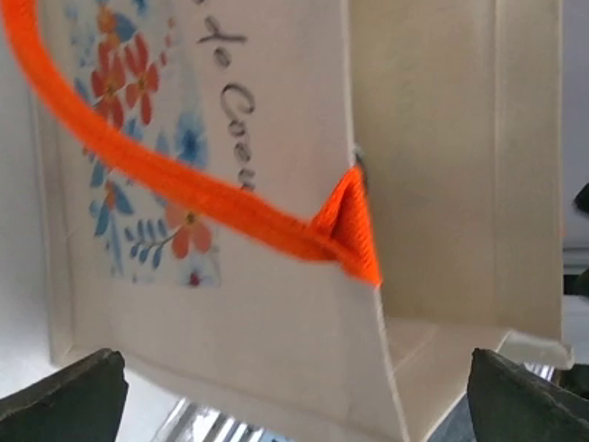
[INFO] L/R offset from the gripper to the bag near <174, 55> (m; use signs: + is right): -0.056
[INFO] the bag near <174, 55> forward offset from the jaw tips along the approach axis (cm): 15.5
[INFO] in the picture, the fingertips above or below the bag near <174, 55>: below
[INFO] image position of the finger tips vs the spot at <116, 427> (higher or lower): higher
